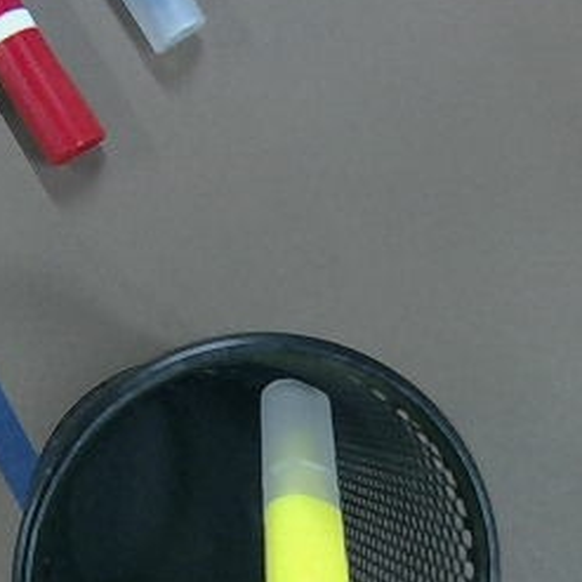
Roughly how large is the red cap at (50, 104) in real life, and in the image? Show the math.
Physical size ≈ 3.2 cm
Endpoints: (10, 36), (79, 152)
Size in pixels = √((79 - 10)² + (152 - 36)²) = 135 px
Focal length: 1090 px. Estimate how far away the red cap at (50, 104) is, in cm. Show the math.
Distance from the camera = focal length × physical size / size in pixels = 1090 × 3.2 / 135 = 25.8 cm
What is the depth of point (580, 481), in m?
0.31
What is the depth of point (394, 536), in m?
0.24
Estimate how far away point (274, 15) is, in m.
0.29
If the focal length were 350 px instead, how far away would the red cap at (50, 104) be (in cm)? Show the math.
Distance from the camera = focal length × physical size / size in pixels = 350 × 3.2 / 135 = 8.3 cm
